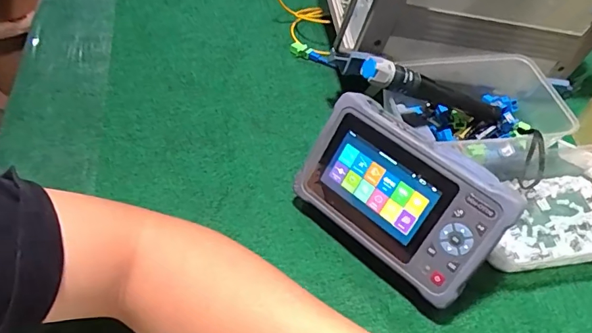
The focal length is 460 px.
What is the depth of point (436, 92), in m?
0.46
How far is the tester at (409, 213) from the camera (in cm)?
39.7
